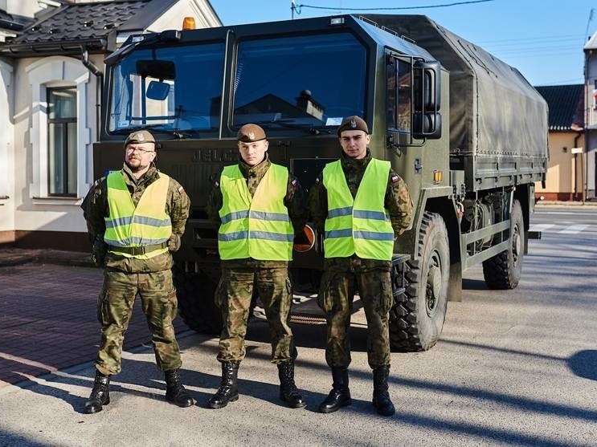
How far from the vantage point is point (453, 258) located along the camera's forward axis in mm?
7602

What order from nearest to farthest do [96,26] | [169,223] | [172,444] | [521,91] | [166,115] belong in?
[172,444] → [169,223] → [166,115] → [521,91] → [96,26]

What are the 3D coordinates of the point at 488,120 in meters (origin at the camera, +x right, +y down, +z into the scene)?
(2.02, -1.09, 8.36)

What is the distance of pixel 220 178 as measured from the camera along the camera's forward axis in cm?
539

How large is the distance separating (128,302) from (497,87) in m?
5.43

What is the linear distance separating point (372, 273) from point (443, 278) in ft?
6.78

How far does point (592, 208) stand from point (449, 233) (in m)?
29.6

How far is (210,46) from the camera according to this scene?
637cm

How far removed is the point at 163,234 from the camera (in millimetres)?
5265

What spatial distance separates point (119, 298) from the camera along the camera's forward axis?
5189 millimetres

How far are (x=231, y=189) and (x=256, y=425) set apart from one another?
1568mm

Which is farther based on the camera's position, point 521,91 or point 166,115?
point 521,91

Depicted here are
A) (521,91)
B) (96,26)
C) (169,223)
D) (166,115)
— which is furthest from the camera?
(96,26)

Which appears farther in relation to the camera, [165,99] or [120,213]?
[165,99]

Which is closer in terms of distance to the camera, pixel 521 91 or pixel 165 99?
pixel 165 99

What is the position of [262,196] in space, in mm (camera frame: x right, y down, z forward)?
(-243, -183, 5268)

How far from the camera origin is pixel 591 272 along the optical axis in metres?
12.4

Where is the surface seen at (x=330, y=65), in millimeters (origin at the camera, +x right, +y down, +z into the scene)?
(242, -1192, 5916)

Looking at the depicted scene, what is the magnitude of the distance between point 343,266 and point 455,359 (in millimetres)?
1868

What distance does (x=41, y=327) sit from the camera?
7864 millimetres

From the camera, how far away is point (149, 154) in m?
5.24

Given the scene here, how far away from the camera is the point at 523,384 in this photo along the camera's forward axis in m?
5.79

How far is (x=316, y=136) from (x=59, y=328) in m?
3.67
